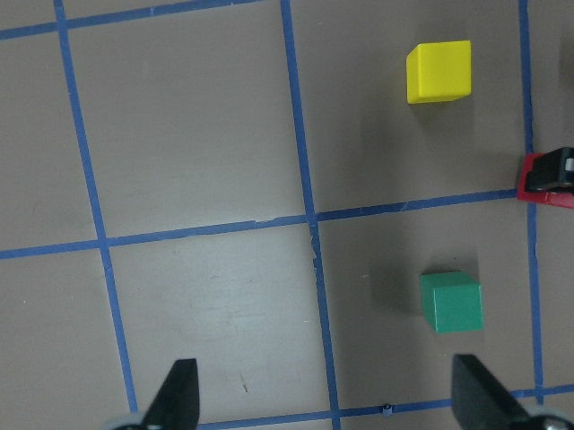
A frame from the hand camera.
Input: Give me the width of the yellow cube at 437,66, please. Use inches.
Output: 2.3 inches
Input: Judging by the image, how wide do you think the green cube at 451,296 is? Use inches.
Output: 2.3 inches
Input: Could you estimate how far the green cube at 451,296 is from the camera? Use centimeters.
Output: 42.2 centimeters
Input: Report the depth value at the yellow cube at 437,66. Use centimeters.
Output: 39.0 centimeters
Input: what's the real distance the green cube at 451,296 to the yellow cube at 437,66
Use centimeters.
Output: 22.5 centimeters
